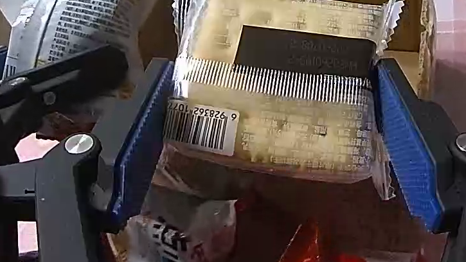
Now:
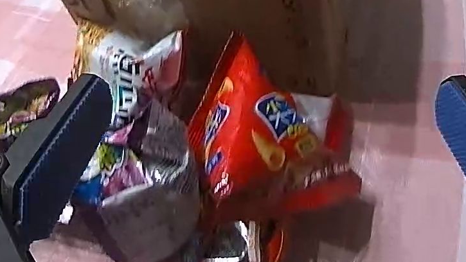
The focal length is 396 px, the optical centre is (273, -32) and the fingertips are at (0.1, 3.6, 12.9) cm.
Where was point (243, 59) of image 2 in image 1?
[315, 258]
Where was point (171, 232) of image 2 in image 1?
out of view
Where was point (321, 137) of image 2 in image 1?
out of view
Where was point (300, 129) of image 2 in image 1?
out of view
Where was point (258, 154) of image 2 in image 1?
out of view
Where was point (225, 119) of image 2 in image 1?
out of view
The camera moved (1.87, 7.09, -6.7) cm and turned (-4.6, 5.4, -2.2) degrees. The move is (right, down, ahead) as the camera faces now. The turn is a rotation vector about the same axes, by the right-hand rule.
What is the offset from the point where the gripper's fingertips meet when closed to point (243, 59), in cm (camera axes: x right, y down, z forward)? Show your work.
Match in image 1: (315, 258)
Lens distortion: too large to triangulate
Estimated depth: about 22.4 cm
Right of the camera = (x - centre x) * depth / focal length = (243 - 273) * 22.4 / 396 = -1.7 cm
Down from the camera = (y - centre y) * depth / focal length = (59 - (-32)) * 22.4 / 396 = 5.1 cm
Offset = (right, down, depth) - fingertips = (-1.7, 5.1, 22.4) - (0.1, 3.6, 12.9) = (-1.8, 1.5, 9.5) cm
Would the fingertips close on that exact spot? no
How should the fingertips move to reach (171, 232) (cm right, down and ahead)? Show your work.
Match in image 1: out of view, so can't triangulate
Estimated depth: about 17.1 cm
Right of the camera: about -5.4 cm
Down from the camera: about 14.0 cm
Offset = (right, down, depth) - fingertips = (-5.4, 14.0, 17.1) - (0.1, 3.6, 12.9) = (-5.5, 10.4, 4.2) cm
Would the fingertips close on that exact spot? no
